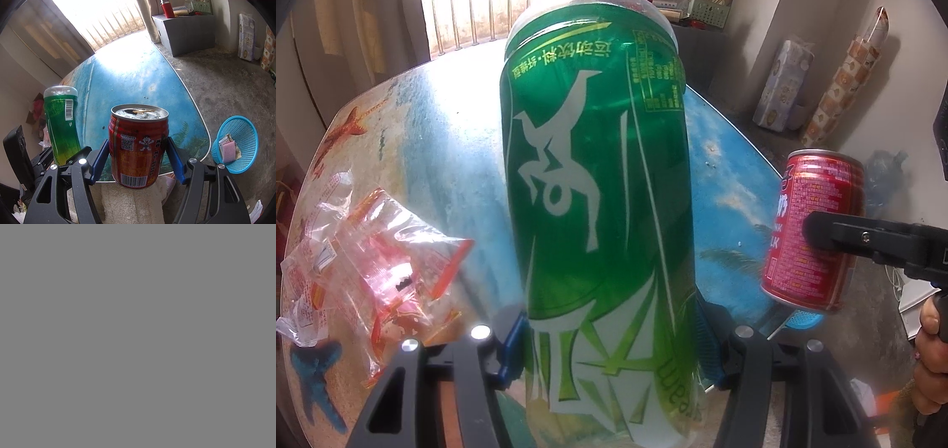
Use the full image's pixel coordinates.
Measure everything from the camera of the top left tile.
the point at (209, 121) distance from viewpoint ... 56.1 centimetres
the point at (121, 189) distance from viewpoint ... 17.5 centimetres
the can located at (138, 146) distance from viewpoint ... 8.9 centimetres
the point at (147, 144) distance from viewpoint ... 9.0 centimetres
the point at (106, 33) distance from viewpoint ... 162.5 centimetres
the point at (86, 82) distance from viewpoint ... 36.8 centimetres
